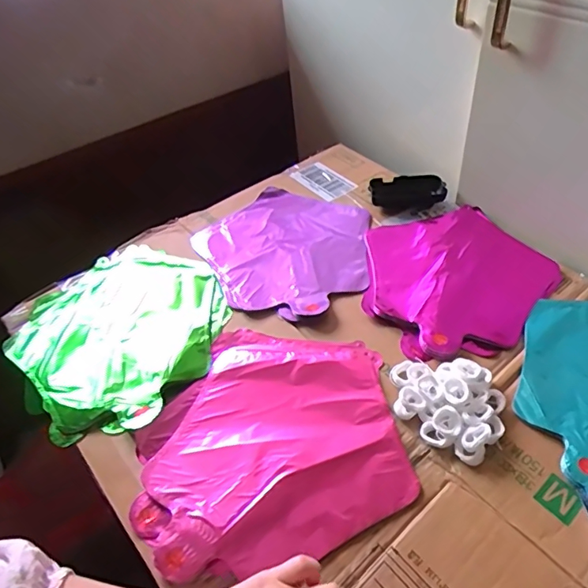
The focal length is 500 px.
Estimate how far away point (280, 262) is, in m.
0.66
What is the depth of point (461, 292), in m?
0.62
